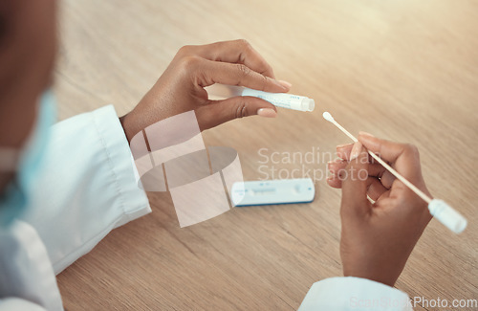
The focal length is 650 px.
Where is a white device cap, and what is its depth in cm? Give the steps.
Pixel: (447, 215)
Edge pixels: (430, 202), (464, 229)
Apparent size = √((464 - 430)² + (229 - 202)²) = 43 px
Real size ≈ 3.4 cm
Distance from the camera = focal length · real size / apparent size = 650 · 3.4 / 43 = 51.4 cm
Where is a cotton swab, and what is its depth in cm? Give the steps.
Pixel: (433, 205)
Edge pixels: (324, 113), (464, 228)
Apparent size = √((464 - 324)² + (228 - 113)²) = 181 px
Real size ≈ 14.2 cm
Distance from the camera = focal length · real size / apparent size = 650 · 14.2 / 181 = 51.0 cm
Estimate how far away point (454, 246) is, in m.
0.602
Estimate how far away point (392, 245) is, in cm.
53.4
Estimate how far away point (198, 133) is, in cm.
66.8
